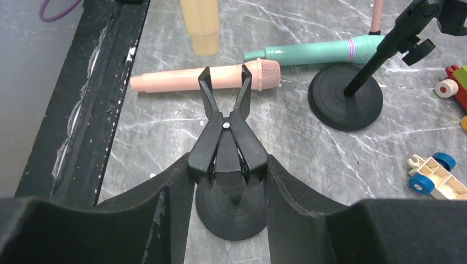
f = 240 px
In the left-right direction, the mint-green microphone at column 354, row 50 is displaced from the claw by 18.9 centimetres to the right.
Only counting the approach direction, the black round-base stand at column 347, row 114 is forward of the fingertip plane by 16.9 centimetres.
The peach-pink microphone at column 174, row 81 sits 25.7 centimetres from the gripper's fingertips.
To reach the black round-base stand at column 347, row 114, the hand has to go right.
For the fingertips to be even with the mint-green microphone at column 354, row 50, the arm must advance 25.9 centimetres.
